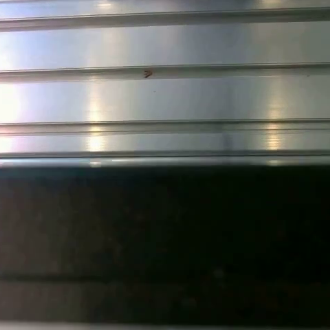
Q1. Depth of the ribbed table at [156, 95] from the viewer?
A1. The camera is 0.20 metres from the ribbed table at [156, 95].

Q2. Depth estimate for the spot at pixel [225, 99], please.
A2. 0.20 metres from the camera.

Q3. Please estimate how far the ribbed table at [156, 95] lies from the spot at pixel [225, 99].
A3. I'd say 0.05 metres.

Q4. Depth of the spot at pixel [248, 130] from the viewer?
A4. Roughly 0.20 metres.

